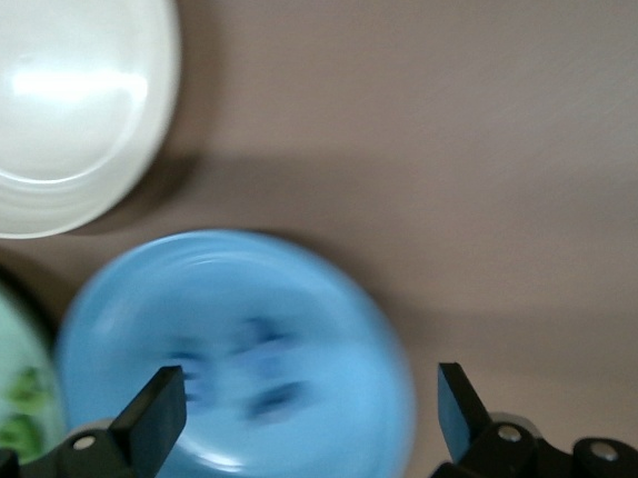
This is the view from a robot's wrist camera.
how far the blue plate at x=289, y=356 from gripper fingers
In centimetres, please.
8.6
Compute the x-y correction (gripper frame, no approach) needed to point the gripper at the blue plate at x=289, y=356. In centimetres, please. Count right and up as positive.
[-1.7, -3.1]
